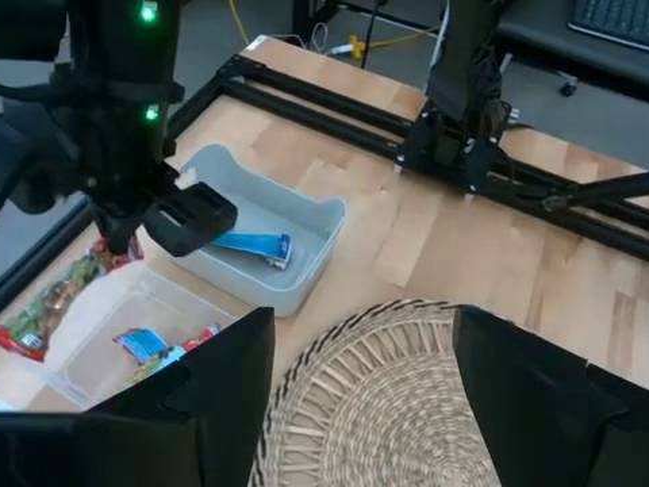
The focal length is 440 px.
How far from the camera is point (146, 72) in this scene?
0.794 ft

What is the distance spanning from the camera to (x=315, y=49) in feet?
7.384

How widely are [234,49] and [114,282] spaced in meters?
1.978

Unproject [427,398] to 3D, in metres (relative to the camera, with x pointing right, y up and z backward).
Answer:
(0.106, -0.159, -0.451)

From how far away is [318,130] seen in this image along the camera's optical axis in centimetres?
66.4

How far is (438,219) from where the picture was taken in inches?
23.24

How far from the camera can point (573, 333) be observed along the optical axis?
512 mm

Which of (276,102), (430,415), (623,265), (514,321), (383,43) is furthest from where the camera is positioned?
(383,43)

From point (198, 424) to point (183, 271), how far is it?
18.73 inches

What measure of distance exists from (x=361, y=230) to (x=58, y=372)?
1.235ft

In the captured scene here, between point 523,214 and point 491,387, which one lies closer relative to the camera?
point 491,387

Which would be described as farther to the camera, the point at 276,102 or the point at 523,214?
the point at 276,102

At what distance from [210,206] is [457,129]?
416mm

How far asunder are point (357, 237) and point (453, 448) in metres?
0.262

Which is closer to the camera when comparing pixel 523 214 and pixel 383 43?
pixel 523 214

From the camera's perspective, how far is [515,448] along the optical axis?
0.076m

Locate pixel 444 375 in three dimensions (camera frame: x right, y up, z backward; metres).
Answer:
(0.126, -0.140, -0.465)

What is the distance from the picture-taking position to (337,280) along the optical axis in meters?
0.524

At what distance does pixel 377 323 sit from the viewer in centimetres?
49.2

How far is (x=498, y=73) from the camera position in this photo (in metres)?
0.523

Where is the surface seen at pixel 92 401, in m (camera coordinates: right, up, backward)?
(-0.229, -0.155, -0.420)

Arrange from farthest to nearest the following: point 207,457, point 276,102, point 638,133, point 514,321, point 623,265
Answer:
point 638,133, point 276,102, point 623,265, point 514,321, point 207,457

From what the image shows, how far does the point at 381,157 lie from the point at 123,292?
39.4 centimetres
